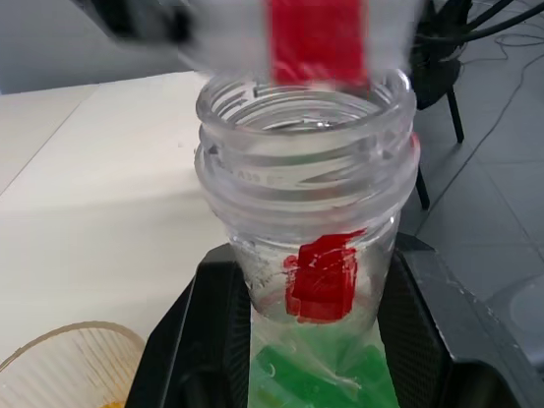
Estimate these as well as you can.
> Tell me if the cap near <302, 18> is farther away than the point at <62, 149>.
no
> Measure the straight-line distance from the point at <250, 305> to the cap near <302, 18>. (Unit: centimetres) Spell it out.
five centimetres
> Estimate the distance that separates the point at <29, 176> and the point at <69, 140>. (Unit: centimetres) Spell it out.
eight centimetres
